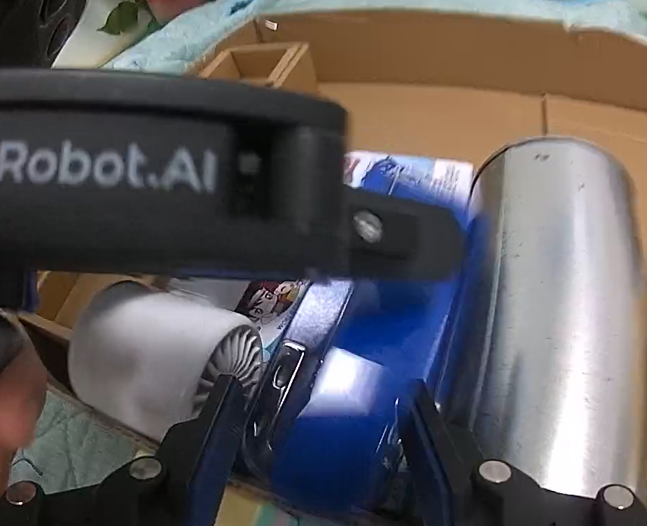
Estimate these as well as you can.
camera-to-spot at pixel (218, 29) distance	24.3 in
the spot at pixel (511, 384) or the spot at pixel (517, 73) in front	the spot at pixel (511, 384)
distance from camera to the spot at pixel (435, 65)	15.7 in
